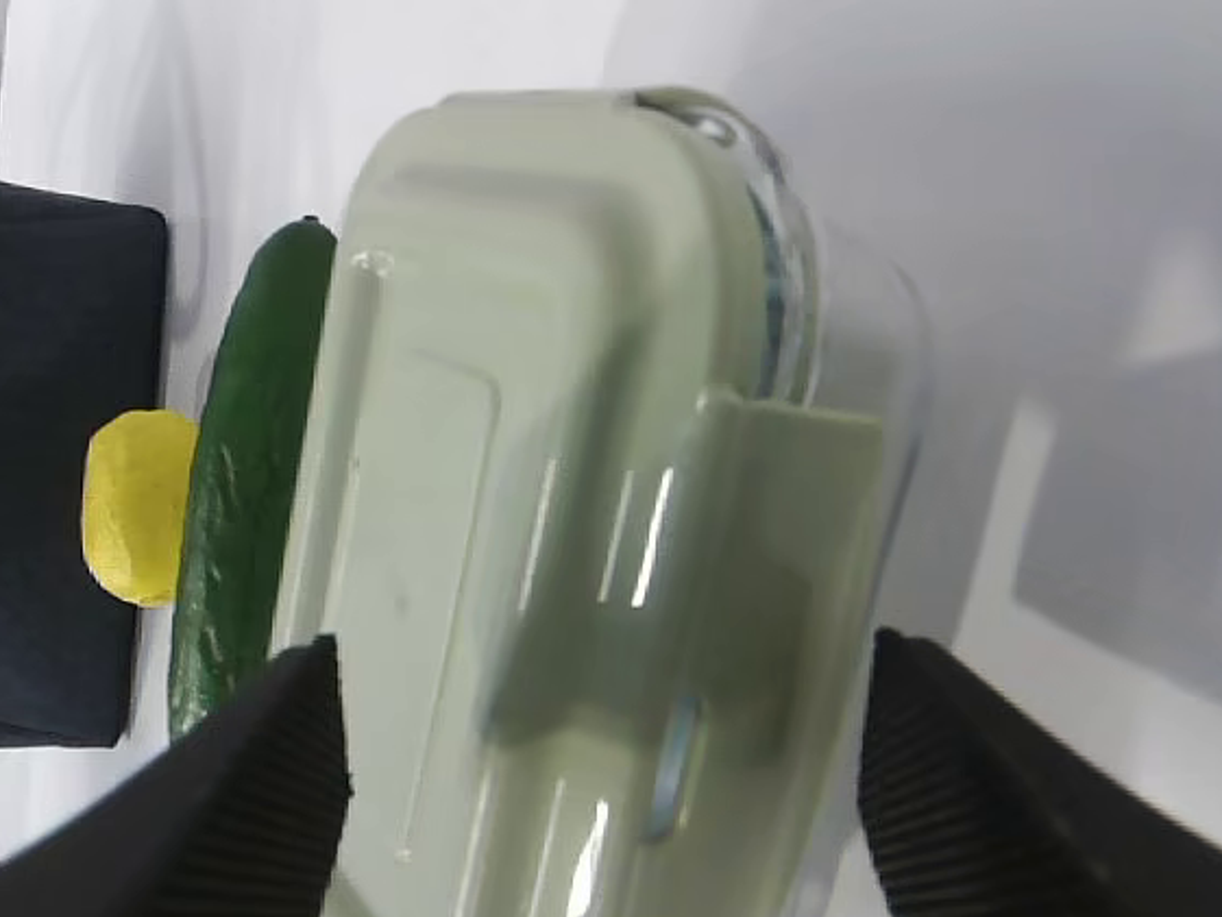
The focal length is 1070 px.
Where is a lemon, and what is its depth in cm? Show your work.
Pixel: (140, 451)
Edges: (121, 597), (146, 413)
Apparent span = √((146 − 121)² + (597 − 413)²) = 186 px
Real span ≈ 6.5 cm
Depth = focal length × real span ÷ apparent span = 1070 × 6.5 ÷ 186 = 37.4 cm
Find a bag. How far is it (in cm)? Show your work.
Pixel: (33, 288)
Edges: (37, 192), (37, 746)
Apparent span = 746 − 192 = 554 px
Real span ≈ 23.1 cm
Depth = focal length × real span ÷ apparent span = 1070 × 23.1 ÷ 554 = 44.6 cm
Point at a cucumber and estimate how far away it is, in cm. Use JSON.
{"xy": [266, 358], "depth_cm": 28.9}
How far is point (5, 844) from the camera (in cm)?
67.5
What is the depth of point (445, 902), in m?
0.141
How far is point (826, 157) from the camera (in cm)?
17.5
